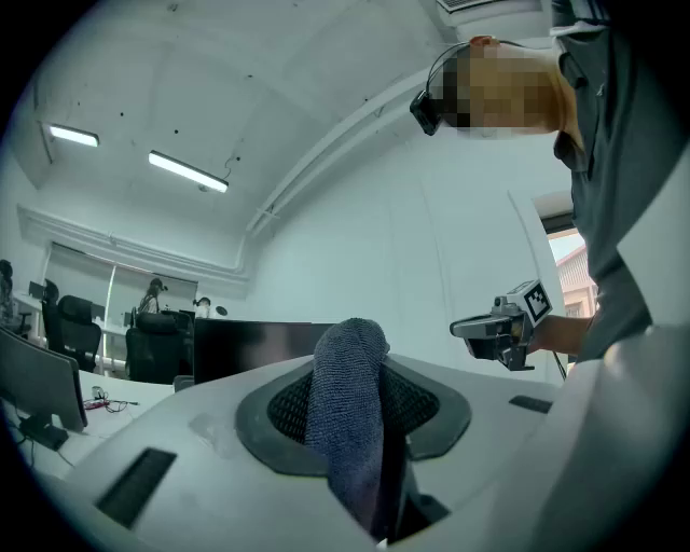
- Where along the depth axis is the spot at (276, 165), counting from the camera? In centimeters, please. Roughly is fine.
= 203
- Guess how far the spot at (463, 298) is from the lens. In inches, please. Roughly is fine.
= 30
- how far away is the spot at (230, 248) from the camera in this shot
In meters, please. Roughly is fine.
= 2.66
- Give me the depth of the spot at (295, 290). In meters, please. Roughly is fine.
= 1.90
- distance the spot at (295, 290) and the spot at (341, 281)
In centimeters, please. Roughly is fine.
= 75
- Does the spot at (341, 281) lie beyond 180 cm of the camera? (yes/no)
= no
